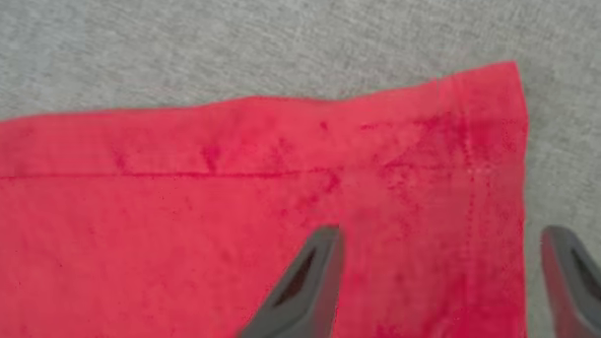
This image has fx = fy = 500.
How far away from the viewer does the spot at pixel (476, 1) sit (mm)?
The range from the camera to the spot at pixel (476, 1) is 137 mm.

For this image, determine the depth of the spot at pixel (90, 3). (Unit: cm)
Looking through the camera, the spot at pixel (90, 3) is about 15.5 cm away.

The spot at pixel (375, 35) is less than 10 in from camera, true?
Yes.

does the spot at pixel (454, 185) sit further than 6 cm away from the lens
Yes.

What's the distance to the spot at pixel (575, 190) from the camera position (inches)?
From the viewpoint of this photo, the spot at pixel (575, 190) is 5.2 in away.

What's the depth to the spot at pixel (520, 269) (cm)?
Seen from the camera, the spot at pixel (520, 269) lies at a depth of 13.0 cm.

